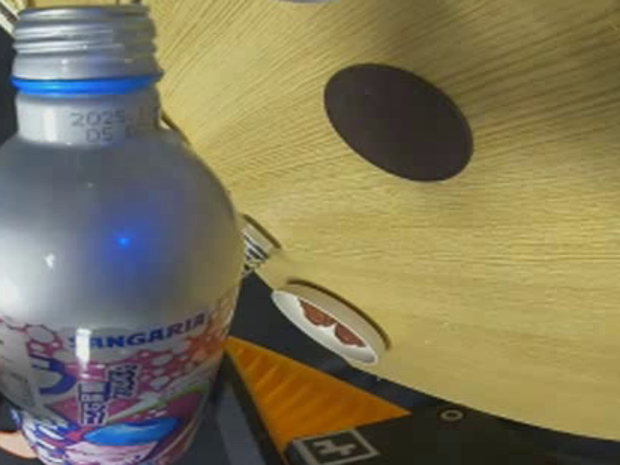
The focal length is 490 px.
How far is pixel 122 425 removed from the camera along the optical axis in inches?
4.05

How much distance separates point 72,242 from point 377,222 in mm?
244

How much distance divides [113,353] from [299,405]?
1.85 inches

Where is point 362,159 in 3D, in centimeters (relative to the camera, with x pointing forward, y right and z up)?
(26.5, 3.0, 4.3)

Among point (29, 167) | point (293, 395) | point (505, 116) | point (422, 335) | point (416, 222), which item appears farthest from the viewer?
point (422, 335)

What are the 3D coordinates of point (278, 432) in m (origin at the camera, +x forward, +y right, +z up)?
(0.097, -0.002, -0.048)

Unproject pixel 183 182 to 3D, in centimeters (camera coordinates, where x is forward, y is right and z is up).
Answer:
(8.9, -2.3, 1.1)

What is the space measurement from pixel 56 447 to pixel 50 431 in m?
0.01

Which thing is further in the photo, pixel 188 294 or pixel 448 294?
pixel 448 294

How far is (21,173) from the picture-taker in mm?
75

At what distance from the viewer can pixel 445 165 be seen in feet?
0.76

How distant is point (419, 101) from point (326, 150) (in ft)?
0.27

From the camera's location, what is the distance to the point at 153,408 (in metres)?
0.10

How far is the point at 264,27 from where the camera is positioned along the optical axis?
22.4cm

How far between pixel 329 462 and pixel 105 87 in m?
0.09

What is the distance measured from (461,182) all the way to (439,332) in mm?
171

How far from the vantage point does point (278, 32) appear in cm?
22.3

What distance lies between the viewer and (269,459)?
0.09 meters

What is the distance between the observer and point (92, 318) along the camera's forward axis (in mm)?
78

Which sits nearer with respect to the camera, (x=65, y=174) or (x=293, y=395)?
(x=65, y=174)

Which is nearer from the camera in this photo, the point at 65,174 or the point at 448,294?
the point at 65,174

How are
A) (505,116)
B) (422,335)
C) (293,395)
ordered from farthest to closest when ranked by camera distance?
(422,335)
(505,116)
(293,395)

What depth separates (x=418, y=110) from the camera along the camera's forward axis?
0.708 ft
